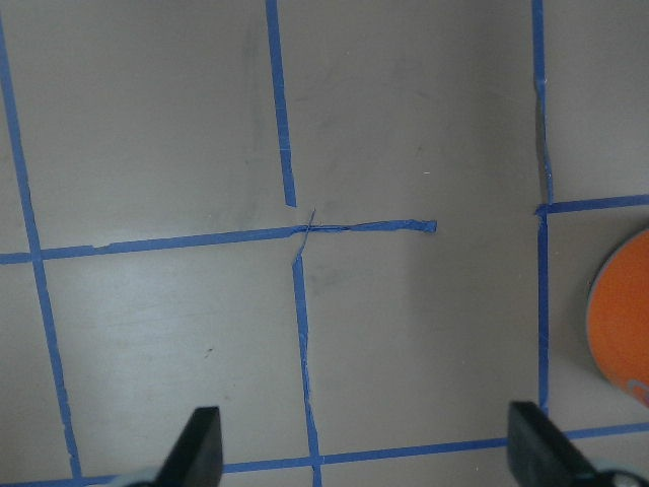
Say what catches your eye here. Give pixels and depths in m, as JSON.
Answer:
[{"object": "table", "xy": [369, 451], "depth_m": 0.482}]

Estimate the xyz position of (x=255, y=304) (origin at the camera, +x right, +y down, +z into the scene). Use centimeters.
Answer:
(-6.9, 5.8, 45.7)

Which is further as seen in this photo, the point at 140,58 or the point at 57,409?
the point at 57,409

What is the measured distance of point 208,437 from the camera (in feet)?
0.430

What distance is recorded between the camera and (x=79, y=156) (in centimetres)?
43.4

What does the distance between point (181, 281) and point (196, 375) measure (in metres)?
0.096

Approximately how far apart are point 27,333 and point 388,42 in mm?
441

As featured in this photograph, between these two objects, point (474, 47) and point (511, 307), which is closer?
point (474, 47)

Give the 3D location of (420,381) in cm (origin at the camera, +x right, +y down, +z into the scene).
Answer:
(9.5, 13.7, 47.2)

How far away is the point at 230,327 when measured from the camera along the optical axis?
0.460 meters

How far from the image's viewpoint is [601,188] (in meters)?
0.449

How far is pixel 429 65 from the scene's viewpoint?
430mm

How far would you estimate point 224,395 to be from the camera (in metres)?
0.470

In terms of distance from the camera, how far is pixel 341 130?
436 mm

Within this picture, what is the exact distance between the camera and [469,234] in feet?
1.485

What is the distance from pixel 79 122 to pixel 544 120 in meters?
0.429

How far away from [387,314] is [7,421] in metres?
0.395
